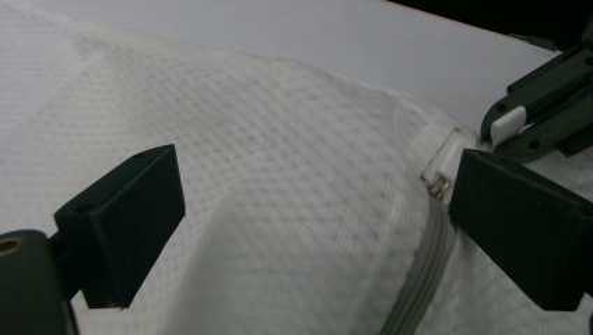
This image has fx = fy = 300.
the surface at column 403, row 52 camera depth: 9 in.
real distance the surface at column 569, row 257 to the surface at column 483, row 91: 8 in.
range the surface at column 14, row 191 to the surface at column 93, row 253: 6 in.
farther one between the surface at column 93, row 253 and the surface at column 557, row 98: The surface at column 557, row 98.
